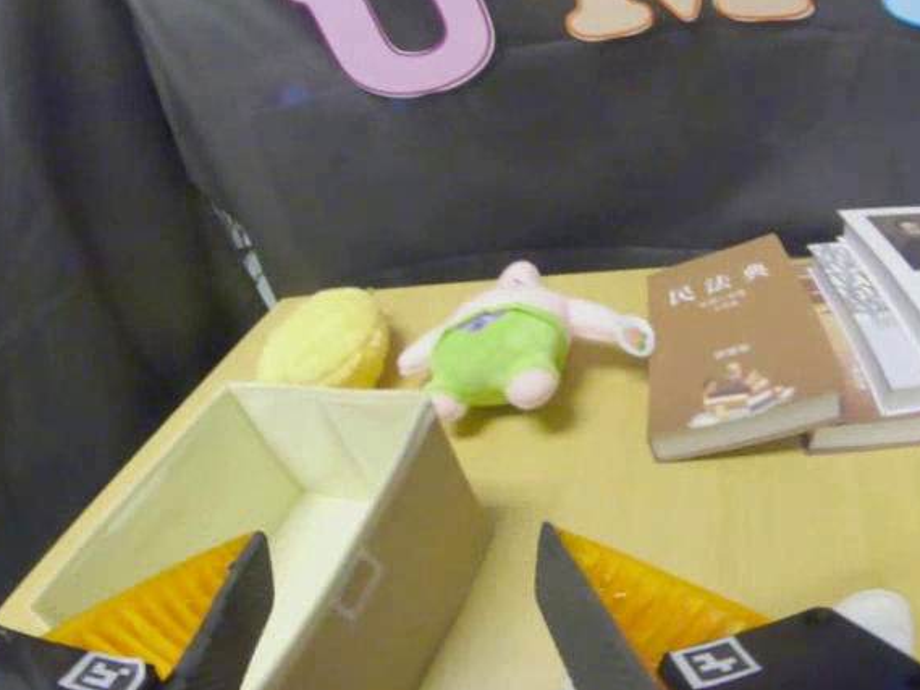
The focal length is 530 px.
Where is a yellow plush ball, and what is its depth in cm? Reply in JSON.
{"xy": [324, 353], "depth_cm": 58.9}
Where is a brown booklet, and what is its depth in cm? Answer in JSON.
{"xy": [741, 361], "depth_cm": 38.5}
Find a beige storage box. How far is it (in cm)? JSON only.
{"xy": [317, 466], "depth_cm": 43.5}
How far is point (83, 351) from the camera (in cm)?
76.3
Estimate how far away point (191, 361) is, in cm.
94.5
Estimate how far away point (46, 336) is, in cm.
70.8
